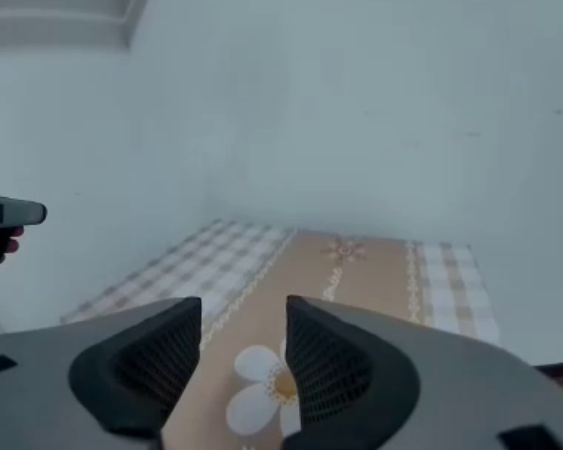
(1) Estimate the true distance between pixel (440,166) and pixel (265,117).
Solution: Around 51.9 centimeters.
(2) Estimate how far from the lens pixel (265,117) is.
Solution: Around 64.4 centimeters.
(3) Guess how far pixel (67,270) is from the lens.
Solution: Around 66.2 centimeters.
(4) So is pixel (374,110) further from the camera than 90 centimeters, would you say?
Solution: No.
